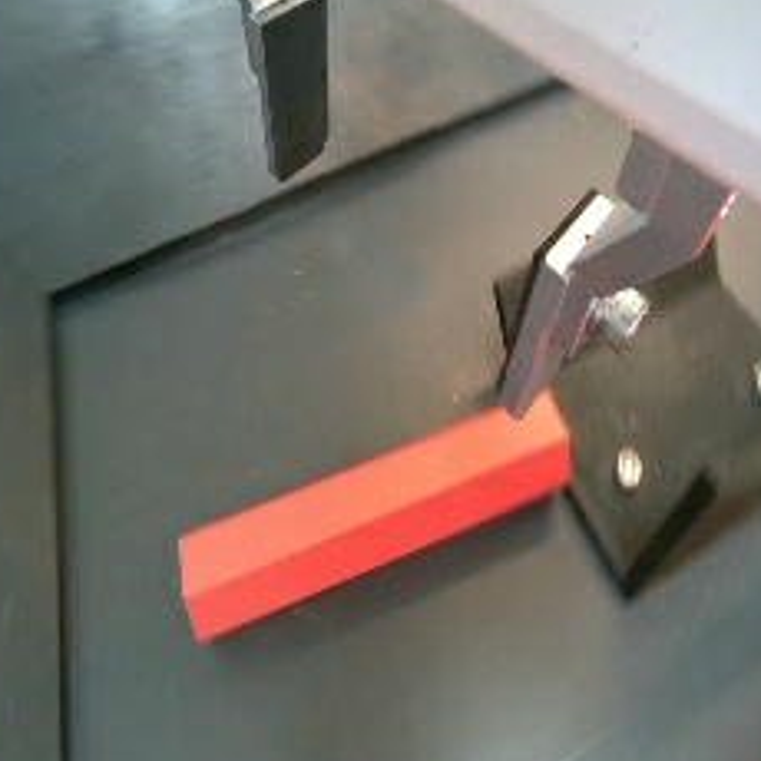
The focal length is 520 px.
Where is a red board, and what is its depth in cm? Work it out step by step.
Position in the image: (246, 567)
Endpoints: (183, 593), (566, 430)
Apparent size = sqrt((566 - 183)^2 + (593 - 430)^2) = 416 px
Actual size ≈ 14.9 cm
Depth = focal length * actual size / apparent size = 520 * 14.9 / 416 = 18.6 cm
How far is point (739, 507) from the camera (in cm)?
18.0
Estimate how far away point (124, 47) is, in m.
0.28
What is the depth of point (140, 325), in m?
0.28
